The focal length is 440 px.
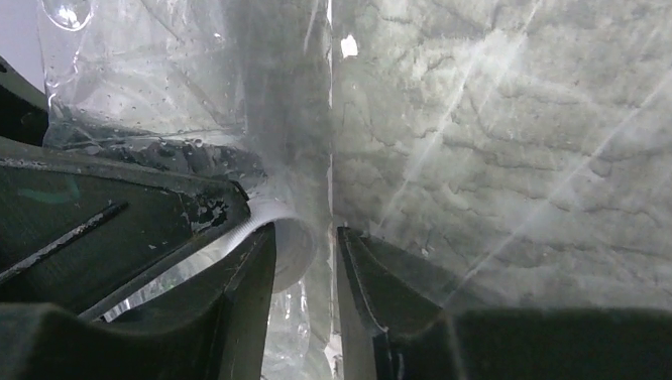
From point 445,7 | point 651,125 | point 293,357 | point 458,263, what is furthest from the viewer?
point 293,357

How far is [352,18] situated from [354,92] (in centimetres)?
2.0

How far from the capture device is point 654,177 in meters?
0.07

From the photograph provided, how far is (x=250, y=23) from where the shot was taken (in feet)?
0.52

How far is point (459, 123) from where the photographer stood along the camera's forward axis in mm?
99

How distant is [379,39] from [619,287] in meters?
0.07

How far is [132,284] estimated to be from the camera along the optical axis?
0.421ft

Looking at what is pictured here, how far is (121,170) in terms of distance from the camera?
124 millimetres

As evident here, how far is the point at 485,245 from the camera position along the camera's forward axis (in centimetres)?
10.4

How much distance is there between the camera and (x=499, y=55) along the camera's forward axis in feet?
0.28

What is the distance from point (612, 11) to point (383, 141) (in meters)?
0.06

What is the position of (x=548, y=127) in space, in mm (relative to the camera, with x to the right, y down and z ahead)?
(40, -12, 82)

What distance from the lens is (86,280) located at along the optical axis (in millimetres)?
129

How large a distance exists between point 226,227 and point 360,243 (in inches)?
1.64

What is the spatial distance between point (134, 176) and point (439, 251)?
0.09m

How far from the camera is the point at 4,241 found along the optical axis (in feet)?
0.41

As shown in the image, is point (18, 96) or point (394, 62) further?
point (18, 96)

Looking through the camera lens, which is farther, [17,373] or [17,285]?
[17,285]

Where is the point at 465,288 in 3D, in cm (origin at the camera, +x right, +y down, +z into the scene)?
(3.3, 2.5, 11.5)

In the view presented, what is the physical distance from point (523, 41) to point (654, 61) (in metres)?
0.02

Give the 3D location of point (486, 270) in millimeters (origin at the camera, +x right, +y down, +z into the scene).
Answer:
(36, 19, 107)

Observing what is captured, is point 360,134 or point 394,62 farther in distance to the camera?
point 360,134

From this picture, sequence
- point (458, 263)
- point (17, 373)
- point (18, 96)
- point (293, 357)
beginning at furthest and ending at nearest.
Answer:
point (293, 357) → point (18, 96) → point (458, 263) → point (17, 373)
